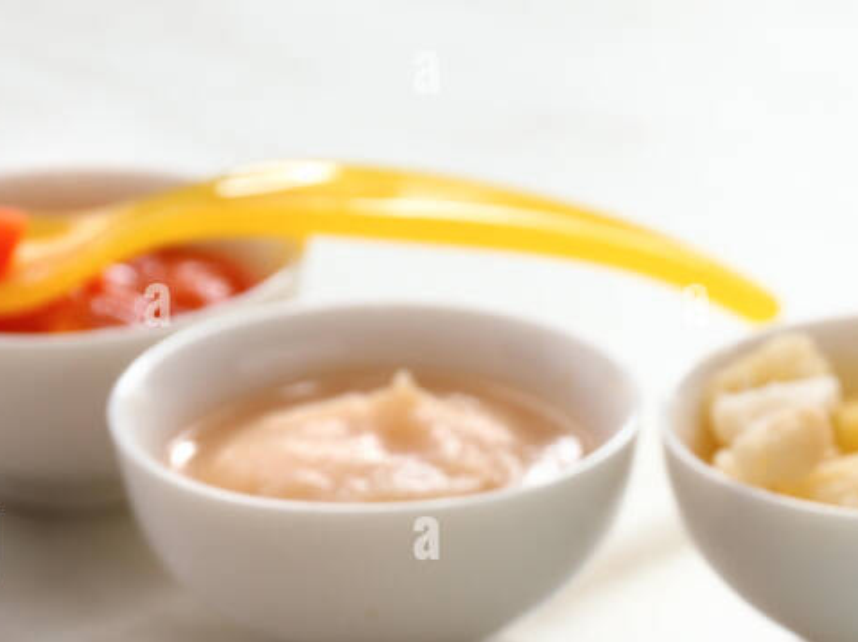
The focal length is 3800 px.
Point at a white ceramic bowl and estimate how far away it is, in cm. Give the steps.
Pixel: (374, 551)
Edges: (122, 476), (621, 495)
Apparent size = √((621 − 122)² + (495 − 476)²) = 499 px
Actual size ≈ 7.0 cm
Depth = focal length × actual size / apparent size = 3800 × 7.0 / 499 = 53.3 cm
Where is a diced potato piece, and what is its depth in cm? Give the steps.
Pixel: (769, 402)
Edges: (708, 420), (840, 382)
Apparent size = √((840 − 708)² + (420 − 382)²) = 137 px
Actual size ≈ 2.0 cm
Depth = focal length × actual size / apparent size = 3800 × 2.0 / 137 = 55.5 cm
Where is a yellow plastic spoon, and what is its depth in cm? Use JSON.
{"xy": [275, 217], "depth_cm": 58.1}
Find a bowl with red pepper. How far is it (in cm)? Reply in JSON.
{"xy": [38, 350], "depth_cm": 56.5}
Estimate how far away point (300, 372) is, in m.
0.568
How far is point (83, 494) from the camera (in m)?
0.592
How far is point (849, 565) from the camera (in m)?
0.522
